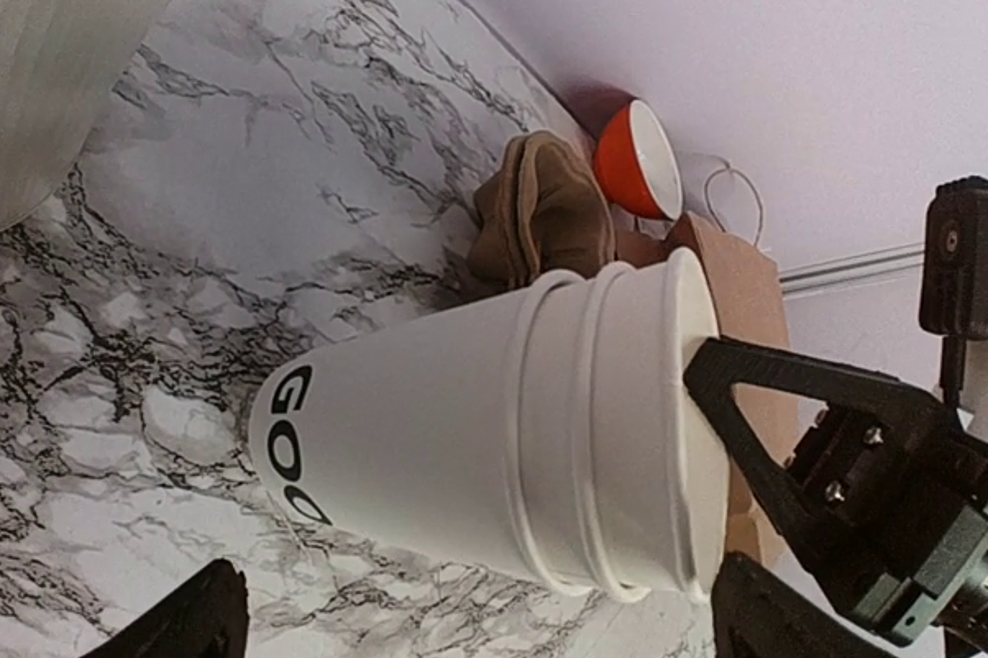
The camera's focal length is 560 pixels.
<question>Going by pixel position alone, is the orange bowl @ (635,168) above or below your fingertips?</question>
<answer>In the picture, the orange bowl @ (635,168) is above the fingertips.</answer>
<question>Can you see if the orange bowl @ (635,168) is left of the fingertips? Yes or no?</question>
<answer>No.</answer>
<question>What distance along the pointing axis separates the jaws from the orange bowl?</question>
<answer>That'd be 15.3 inches.</answer>
